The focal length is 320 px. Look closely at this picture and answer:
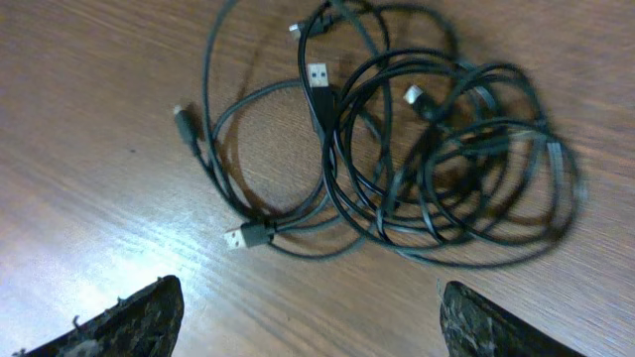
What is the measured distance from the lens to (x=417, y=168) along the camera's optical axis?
0.17 meters

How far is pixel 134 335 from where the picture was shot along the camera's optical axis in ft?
0.22

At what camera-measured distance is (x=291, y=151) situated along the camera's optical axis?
0.21m

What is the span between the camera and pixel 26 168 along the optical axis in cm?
31.9

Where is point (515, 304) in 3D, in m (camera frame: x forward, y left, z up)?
(0.164, -0.103, -0.066)

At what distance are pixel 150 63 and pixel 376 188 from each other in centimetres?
20.1

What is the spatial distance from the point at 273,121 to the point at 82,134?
19.4 centimetres

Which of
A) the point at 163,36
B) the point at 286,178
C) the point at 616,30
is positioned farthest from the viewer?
the point at 163,36

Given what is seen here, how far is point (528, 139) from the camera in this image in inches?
6.25

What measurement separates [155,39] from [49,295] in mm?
274

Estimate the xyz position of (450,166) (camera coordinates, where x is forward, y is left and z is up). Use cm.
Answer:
(17.2, -7.3, 0.6)

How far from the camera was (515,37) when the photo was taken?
159 millimetres

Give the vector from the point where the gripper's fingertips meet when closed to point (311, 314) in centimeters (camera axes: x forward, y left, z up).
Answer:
(11.4, 0.2, -5.4)

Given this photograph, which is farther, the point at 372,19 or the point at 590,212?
the point at 372,19

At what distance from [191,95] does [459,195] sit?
7.58 inches

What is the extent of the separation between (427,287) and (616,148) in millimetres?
112

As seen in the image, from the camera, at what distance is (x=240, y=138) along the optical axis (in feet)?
0.73

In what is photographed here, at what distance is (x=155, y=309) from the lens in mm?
75

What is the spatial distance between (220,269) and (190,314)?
0.05 metres

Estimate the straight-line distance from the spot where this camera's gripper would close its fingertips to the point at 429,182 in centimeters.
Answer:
9.6

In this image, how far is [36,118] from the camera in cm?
30.9

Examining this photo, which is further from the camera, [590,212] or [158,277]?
[158,277]

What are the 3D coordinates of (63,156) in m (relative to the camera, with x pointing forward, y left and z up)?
(0.296, 0.233, 0.020)

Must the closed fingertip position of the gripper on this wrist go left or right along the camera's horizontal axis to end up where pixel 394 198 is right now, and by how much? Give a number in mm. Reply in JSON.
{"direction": "right", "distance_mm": 43}

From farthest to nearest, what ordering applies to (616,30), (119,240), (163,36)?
(119,240), (163,36), (616,30)

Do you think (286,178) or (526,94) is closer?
(526,94)

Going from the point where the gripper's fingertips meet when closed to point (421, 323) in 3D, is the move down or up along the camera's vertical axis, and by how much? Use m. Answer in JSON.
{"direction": "down", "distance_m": 0.049}
